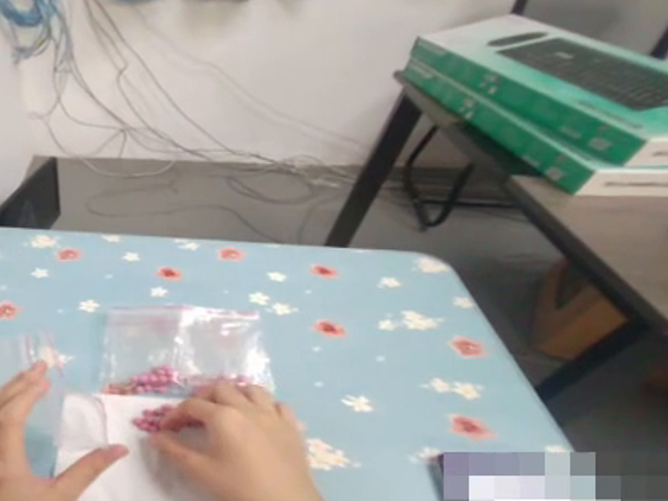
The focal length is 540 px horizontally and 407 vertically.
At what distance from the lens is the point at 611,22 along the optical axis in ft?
6.543

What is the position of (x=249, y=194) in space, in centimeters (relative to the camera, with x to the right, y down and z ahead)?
(-29.1, -27.2, 202.3)

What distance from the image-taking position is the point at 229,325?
484mm

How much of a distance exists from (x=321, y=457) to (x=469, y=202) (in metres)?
1.625

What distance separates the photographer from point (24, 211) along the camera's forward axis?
1.149m

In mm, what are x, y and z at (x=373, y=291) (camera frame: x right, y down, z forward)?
(34, 56, 619)

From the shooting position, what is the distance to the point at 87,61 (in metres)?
1.688

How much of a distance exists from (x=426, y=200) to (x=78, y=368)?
181.2 cm

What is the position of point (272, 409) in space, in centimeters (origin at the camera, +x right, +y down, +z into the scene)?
(-4.0, 14.7, 39.3)

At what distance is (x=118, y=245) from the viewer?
582 millimetres

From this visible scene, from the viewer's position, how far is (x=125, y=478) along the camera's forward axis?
1.171 ft

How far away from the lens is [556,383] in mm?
702

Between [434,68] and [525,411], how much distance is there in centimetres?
76.6

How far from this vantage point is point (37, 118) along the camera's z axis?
1732 millimetres

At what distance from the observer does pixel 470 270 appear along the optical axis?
6.486 ft
